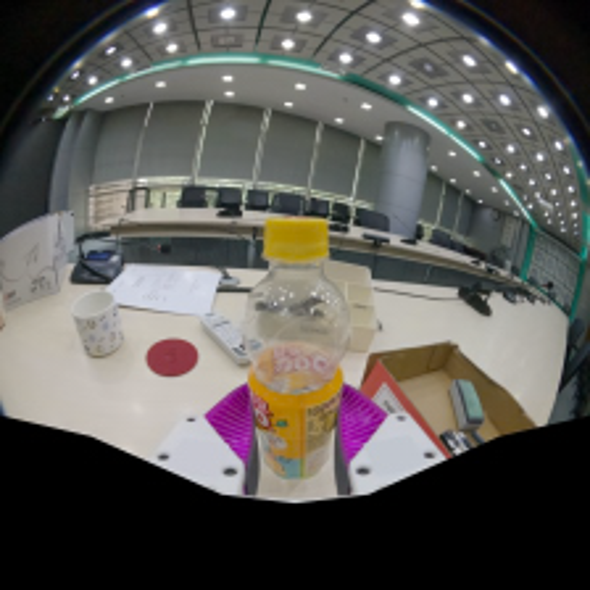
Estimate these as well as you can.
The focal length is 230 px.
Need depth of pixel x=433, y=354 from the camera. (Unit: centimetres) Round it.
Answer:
Somewhere near 36 cm.
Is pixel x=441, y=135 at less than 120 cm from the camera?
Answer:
no
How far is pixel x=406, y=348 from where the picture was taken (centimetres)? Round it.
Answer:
I'd estimate 33 cm.
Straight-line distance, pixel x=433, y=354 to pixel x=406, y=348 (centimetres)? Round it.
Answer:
Just about 9 cm.
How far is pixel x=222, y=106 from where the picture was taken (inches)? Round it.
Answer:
About 141 in from the camera.
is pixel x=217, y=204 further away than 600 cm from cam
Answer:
no
